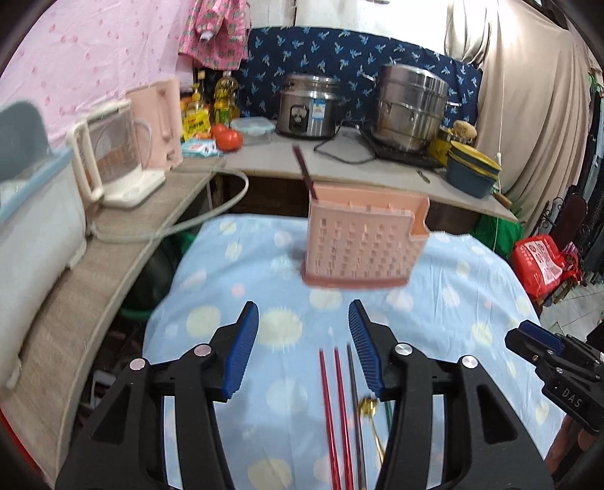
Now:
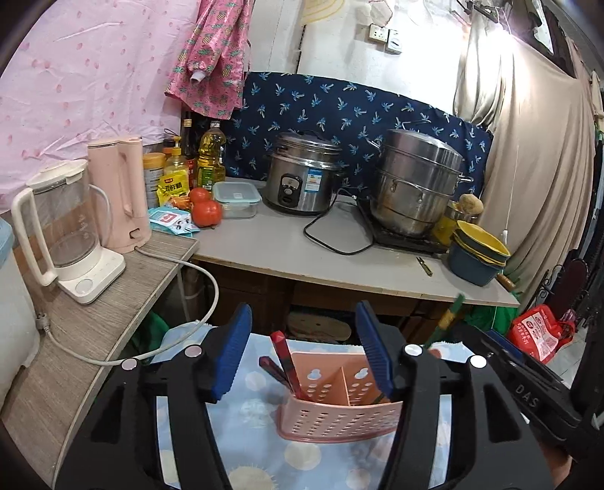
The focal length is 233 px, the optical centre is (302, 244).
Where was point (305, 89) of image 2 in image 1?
[304, 38]
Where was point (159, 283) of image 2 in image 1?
[196, 184]
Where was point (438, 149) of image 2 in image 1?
[425, 77]
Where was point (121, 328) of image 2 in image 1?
[167, 215]
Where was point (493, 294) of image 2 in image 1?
[491, 206]
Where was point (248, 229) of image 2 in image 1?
[266, 150]
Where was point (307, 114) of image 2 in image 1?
[308, 59]
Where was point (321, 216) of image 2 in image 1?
[328, 140]
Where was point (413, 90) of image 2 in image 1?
[403, 33]
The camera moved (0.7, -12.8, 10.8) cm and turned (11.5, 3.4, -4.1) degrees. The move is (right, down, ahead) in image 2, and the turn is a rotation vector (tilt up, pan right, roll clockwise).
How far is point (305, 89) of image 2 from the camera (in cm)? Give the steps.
In image 1: (304, 38)
Lens distortion: too large to triangulate
Depth: about 80.9 cm
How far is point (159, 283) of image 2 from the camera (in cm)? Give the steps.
In image 1: (196, 184)
Lens distortion: too large to triangulate
Depth: about 36.4 cm
